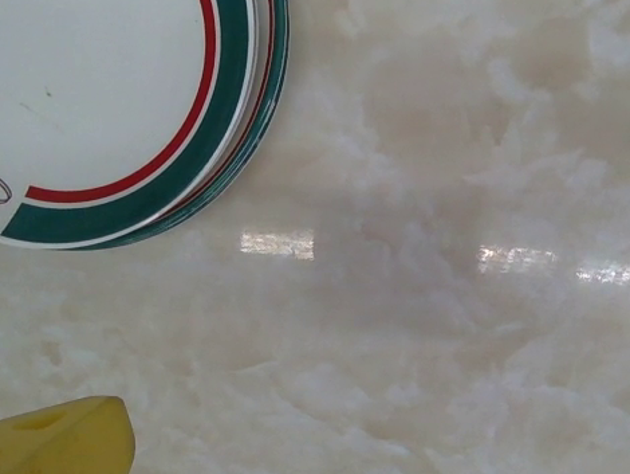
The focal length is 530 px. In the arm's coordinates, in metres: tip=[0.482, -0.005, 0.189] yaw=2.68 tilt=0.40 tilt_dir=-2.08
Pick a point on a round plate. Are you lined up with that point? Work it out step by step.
Round plate: at (111, 67)
Spot straight below the gripper: (385, 284)
Offset right in the picture ≈ -0.125 m
Offset up in the picture ≈ 0.102 m
Picture right, in the arm's axes = (cos(yaw), sin(yaw)) = (cos(2.68), sin(2.68)) = (-0.895, 0.445)
Picture up, in the arm's axes = (-sin(yaw), cos(yaw)) = (-0.445, -0.895)
Move = offset right × picture right + offset up × picture up = -0.125 × (-0.895, 0.445) + 0.102 × (-0.445, -0.895) = (0.066, -0.147) m
Goal = tip + move = (0.482, -0.005) + (0.066, -0.147) = (0.548, -0.152) m
Distance to move = √(0.066² + (-0.147)²) = 0.161 m
Lined up (within 0.02 m)? 0.161 ≥ 0.02, so no
